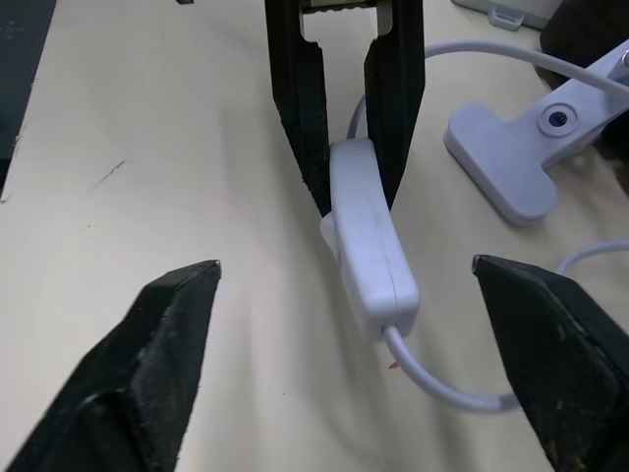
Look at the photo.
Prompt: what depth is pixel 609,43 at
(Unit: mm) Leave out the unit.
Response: 223

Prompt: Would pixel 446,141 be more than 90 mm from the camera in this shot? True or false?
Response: true

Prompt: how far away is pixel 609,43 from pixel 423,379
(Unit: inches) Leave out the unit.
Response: 9.7

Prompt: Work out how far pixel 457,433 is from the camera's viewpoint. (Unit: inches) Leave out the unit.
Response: 6.3

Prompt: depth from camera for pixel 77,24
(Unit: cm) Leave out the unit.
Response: 22.1

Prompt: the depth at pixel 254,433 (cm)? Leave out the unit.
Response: 14.6

